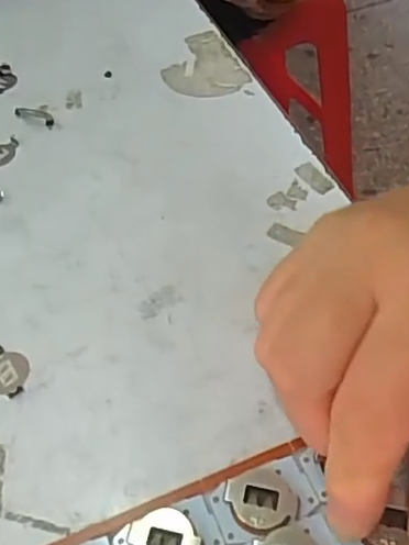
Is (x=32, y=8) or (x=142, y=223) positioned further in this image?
(x=32, y=8)

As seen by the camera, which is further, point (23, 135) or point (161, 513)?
point (23, 135)

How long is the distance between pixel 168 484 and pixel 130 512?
0.014 meters

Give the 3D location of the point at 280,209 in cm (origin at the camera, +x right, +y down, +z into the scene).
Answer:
(3.2, -2.7, 26.6)

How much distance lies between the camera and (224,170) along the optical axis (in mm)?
284

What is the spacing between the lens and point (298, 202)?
26.7 centimetres

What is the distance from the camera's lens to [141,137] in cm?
30.2

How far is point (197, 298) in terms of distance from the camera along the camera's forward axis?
0.242 metres

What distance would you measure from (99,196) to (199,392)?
10.5 cm

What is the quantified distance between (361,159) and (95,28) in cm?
107.7

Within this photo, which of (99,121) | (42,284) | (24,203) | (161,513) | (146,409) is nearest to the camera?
(161,513)

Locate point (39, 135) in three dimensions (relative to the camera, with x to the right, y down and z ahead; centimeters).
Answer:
(-8.3, -6.9, 30.7)

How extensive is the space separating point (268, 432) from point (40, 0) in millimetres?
319

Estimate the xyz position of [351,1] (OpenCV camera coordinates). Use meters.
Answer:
(0.413, -0.763, 1.723)

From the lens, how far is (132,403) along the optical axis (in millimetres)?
217

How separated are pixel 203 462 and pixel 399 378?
73mm

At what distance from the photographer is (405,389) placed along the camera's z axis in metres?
0.158

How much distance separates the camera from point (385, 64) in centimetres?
154.2

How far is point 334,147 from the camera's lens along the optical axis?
1394 millimetres

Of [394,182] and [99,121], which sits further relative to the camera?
[394,182]

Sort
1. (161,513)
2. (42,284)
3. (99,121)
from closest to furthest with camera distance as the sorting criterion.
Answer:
(161,513) → (42,284) → (99,121)

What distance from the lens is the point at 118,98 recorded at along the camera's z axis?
0.322m

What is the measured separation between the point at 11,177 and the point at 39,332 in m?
0.090
